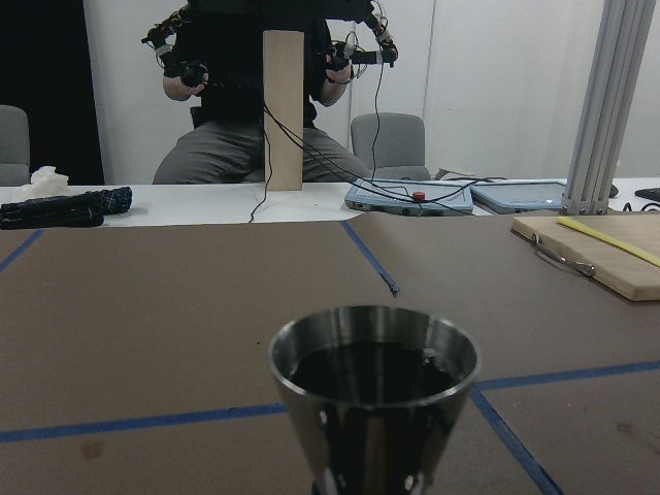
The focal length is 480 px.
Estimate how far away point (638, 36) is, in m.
0.67
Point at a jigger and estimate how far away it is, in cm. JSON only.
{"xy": [374, 381], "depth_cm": 12.4}
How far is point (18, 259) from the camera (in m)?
0.53
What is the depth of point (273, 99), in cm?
120.8
